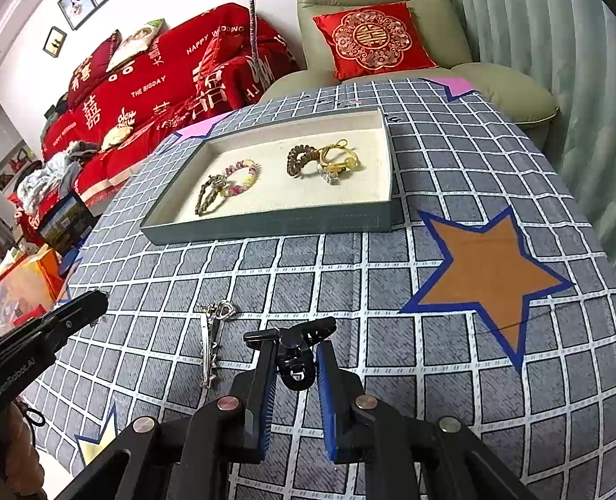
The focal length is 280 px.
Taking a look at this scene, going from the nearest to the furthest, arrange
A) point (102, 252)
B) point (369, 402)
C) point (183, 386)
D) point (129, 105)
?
1. point (369, 402)
2. point (183, 386)
3. point (102, 252)
4. point (129, 105)

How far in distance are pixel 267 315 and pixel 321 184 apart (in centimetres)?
16.0

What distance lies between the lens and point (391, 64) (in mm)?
860

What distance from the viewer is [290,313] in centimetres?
21.3

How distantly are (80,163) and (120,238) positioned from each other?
172.0 centimetres

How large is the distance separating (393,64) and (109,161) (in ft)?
4.935

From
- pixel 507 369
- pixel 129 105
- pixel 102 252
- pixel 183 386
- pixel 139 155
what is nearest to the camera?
pixel 507 369

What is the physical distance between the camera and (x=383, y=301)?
0.646ft

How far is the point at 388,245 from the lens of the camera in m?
0.230

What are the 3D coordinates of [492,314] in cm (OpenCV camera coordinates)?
(13.6, 4.2, 16.7)

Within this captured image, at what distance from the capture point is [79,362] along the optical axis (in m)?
0.233

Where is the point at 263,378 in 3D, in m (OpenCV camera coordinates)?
(-0.014, 0.041, 0.081)

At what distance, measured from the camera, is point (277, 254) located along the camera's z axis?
0.256m

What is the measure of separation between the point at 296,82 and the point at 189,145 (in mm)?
510

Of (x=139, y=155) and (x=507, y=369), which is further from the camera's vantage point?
(x=139, y=155)

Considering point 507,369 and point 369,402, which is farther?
point 507,369

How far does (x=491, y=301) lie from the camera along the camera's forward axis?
17.3 cm

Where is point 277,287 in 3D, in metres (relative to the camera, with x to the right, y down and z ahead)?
(-0.026, 0.032, 0.231)

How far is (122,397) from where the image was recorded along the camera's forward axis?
0.193 meters

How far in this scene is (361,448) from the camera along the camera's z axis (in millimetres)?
58

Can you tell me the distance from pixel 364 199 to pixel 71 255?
28.53 inches

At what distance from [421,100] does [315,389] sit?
484 millimetres
